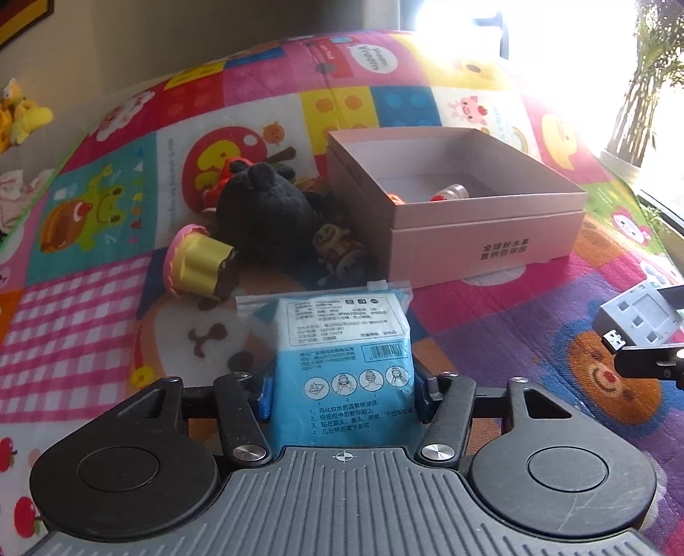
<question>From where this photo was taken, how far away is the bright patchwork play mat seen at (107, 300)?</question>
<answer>0.230 m.</answer>
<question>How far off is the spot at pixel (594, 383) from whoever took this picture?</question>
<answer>0.147 m.</answer>
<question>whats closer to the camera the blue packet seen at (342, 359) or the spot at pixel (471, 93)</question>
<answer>The blue packet seen at (342, 359).</answer>
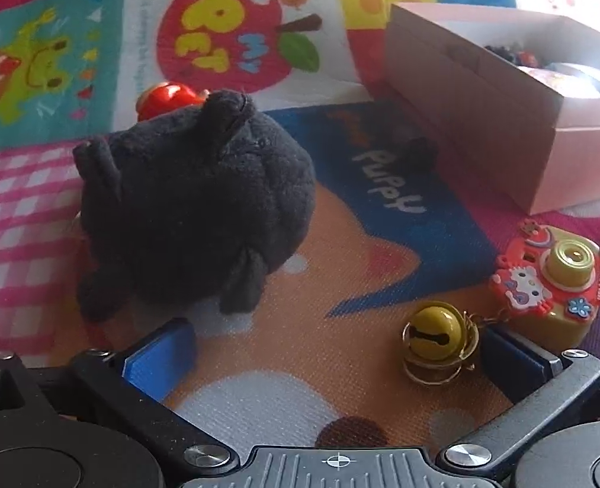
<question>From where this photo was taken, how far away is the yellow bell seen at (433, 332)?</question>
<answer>0.140 m.</answer>
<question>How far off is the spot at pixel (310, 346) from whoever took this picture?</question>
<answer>0.155 m.</answer>
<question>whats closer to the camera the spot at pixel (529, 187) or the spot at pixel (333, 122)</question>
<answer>The spot at pixel (529, 187).</answer>
